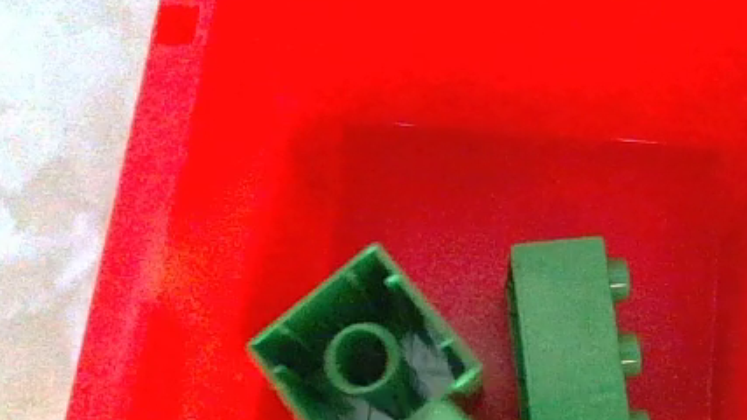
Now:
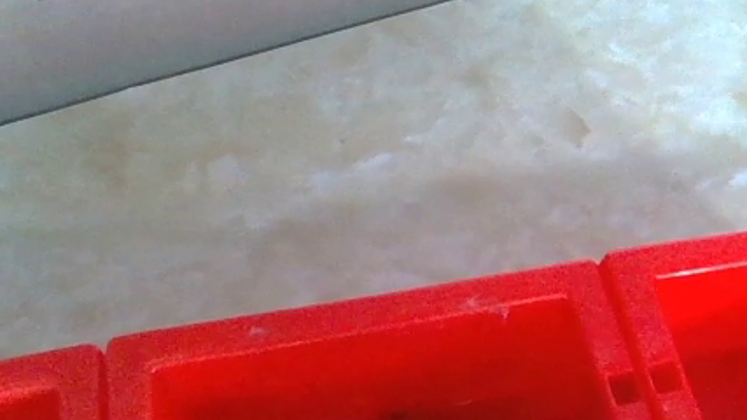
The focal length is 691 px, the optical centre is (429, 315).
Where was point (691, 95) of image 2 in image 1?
out of view
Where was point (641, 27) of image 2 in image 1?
out of view
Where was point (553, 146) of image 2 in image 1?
out of view
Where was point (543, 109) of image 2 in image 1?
out of view
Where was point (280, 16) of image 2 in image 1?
out of view
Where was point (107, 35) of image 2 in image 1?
out of view
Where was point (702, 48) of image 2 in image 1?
out of view
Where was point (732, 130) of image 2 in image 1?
out of view
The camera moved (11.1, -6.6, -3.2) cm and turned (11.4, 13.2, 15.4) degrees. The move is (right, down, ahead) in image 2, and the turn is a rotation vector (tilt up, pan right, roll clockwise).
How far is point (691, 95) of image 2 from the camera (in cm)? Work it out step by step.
In image 1: out of view, so can't triangulate
Estimated depth ≈ 29.6 cm
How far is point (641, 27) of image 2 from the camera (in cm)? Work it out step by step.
In image 1: out of view, so can't triangulate
Estimated depth ≈ 31.1 cm
